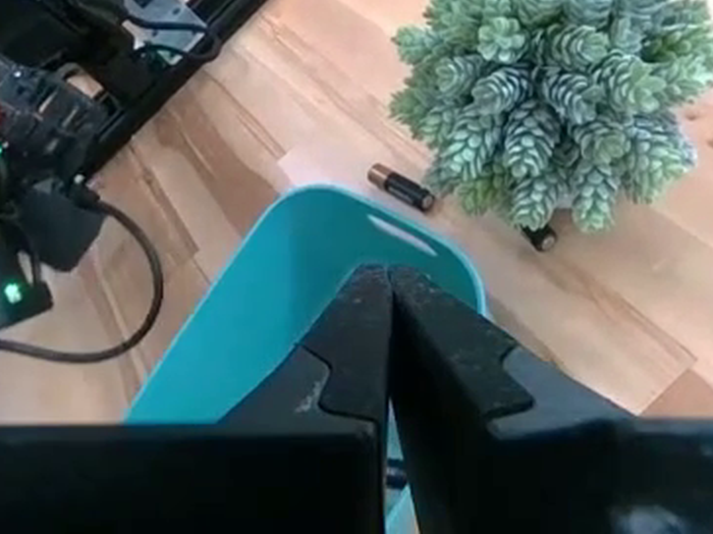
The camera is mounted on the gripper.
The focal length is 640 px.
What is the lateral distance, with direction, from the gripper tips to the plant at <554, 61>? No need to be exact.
Estimate: 3 in to the right.
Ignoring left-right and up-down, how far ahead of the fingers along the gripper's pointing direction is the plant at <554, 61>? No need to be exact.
6 in.
